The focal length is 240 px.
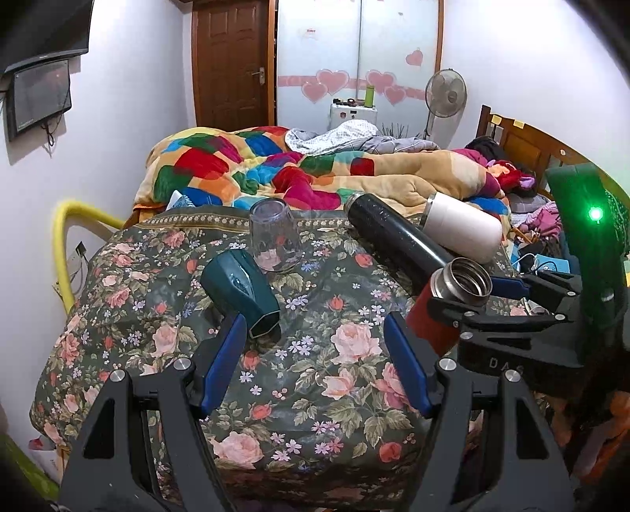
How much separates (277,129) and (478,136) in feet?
4.508

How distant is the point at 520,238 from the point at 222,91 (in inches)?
110.97

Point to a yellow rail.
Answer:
(60, 246)

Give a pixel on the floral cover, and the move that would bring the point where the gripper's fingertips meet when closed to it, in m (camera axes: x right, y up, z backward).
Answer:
(327,394), offset (0.012, -0.104, -0.080)

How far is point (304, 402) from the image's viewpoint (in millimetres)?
203

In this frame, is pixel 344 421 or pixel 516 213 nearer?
pixel 344 421

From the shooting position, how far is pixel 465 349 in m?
0.099

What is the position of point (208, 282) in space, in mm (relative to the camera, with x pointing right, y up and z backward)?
(-118, -32, -247)

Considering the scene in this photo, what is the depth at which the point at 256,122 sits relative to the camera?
232.7 cm

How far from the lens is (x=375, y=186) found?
2.273ft

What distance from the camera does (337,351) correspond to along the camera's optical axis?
9.68 inches

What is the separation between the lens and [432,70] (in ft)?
5.151

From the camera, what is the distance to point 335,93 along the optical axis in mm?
1737

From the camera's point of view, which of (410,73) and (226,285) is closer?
(226,285)

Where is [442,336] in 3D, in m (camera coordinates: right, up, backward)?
(0.103, -0.068, -0.170)

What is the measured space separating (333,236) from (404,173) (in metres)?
0.486

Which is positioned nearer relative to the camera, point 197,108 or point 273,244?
point 273,244

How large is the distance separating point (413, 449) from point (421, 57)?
8.279ft

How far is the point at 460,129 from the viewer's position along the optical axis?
155.7cm

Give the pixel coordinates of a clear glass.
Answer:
(274, 236)

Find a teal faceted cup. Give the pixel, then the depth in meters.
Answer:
(244,292), 0.235 meters

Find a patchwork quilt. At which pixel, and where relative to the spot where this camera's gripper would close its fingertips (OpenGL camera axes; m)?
(244, 166), offset (-0.252, 0.347, -0.667)
